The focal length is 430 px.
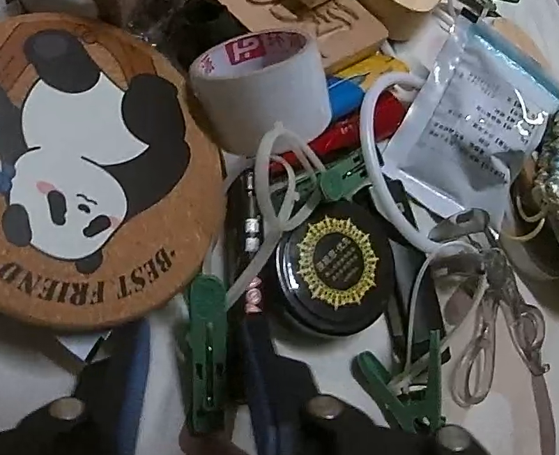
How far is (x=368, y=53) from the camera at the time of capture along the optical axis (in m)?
0.192

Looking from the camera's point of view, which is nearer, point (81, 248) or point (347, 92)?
point (81, 248)

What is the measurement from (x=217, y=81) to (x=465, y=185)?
123mm

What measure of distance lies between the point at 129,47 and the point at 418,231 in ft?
0.430

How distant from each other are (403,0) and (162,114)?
142 millimetres

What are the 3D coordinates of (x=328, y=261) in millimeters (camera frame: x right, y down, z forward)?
(17, 11, 145)

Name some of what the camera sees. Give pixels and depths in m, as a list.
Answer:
- green clothespin [208,354]: 0.123 m

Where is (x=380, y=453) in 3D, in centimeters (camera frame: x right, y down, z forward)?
(2.0, 3.9, 6.7)

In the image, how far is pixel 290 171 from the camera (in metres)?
0.136

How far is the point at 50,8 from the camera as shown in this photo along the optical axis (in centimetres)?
10.9

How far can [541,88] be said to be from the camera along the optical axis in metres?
0.174

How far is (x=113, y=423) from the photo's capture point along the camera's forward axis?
2.79 inches

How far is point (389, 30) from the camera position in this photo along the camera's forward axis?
20.1cm

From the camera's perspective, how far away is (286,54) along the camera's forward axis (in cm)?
14.4

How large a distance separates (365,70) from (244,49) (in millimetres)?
63

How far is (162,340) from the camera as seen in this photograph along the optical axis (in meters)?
0.133

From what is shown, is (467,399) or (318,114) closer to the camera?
(318,114)
